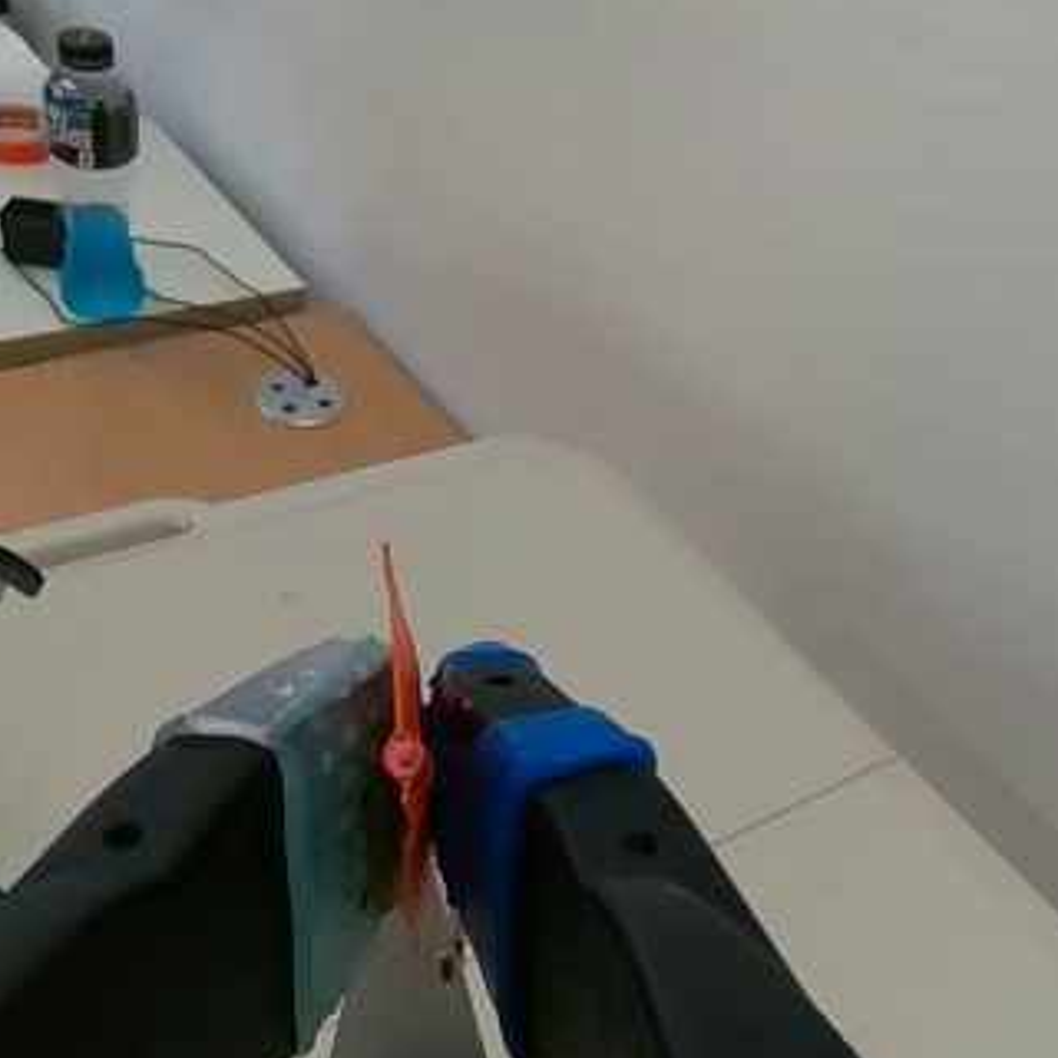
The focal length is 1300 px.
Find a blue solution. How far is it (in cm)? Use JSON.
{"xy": [104, 276], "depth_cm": 106.1}
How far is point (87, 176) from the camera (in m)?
1.003
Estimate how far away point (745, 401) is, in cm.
79.1
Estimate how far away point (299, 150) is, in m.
1.147
